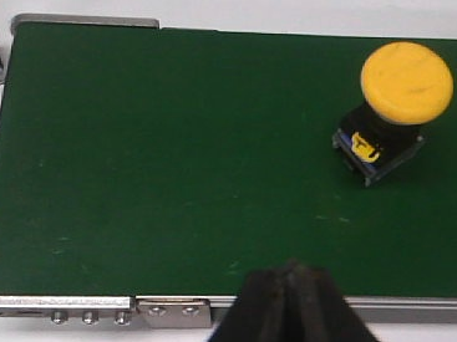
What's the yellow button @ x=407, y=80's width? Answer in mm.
Approximately 37 millimeters

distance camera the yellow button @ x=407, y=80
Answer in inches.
Approximately 9.8 inches

